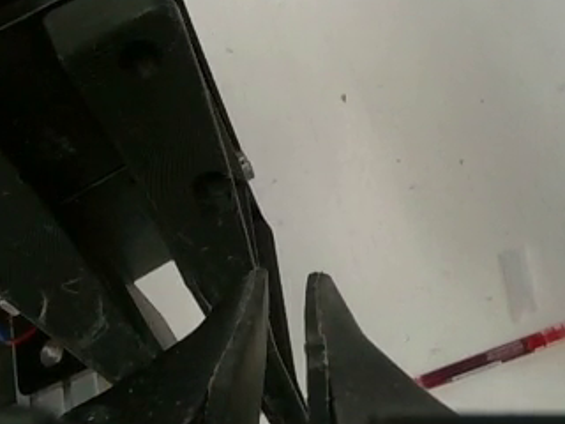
Query: Work out how far the slim red pen located at (509,354) is from the camera's viewpoint.
(A) 18.6cm
(B) 4.3cm
(C) 39.0cm
(D) 8.9cm
Result: (C)
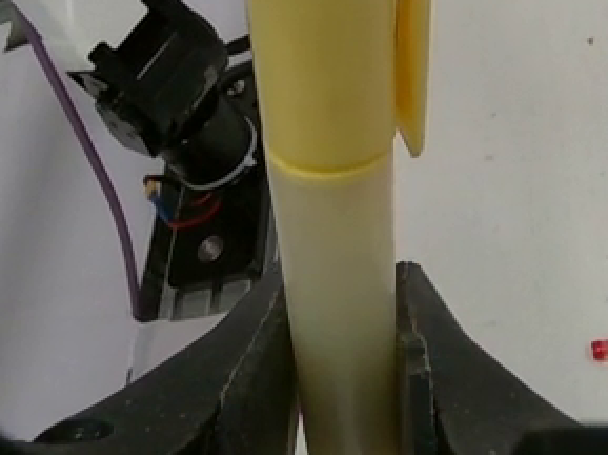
Query: Work out how far the clipped cap located at (320,47) is from the camera's viewpoint.
(A) 14.2cm
(B) 4.4cm
(C) 25.5cm
(D) 8.0cm
Result: (D)
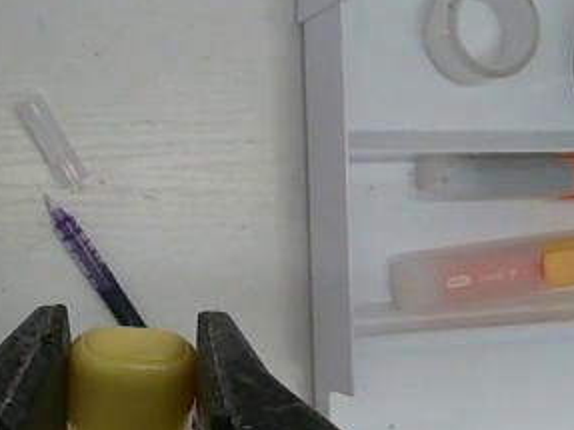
Query: Work out how far the short yellow cap located at (129,429) is from the camera's viewpoint.
(A) 7.4cm
(B) 13.6cm
Result: (B)
